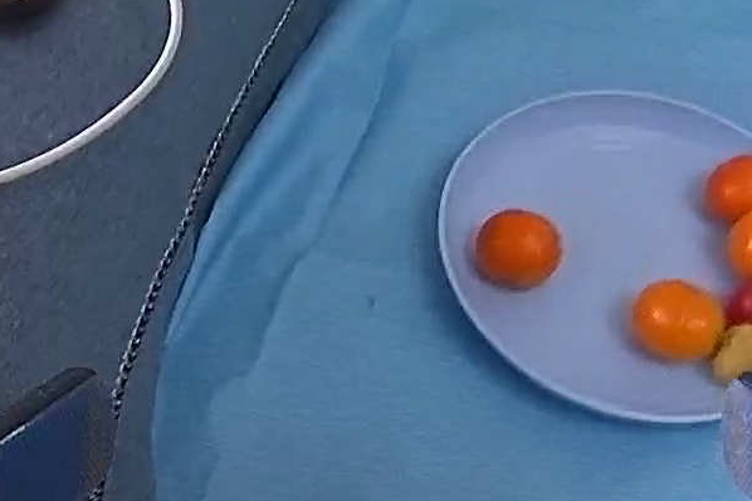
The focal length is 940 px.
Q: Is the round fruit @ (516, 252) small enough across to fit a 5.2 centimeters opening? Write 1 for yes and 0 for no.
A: 1
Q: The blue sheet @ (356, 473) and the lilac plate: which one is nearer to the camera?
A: The blue sheet
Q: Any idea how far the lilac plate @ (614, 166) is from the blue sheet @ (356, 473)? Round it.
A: 21 centimeters
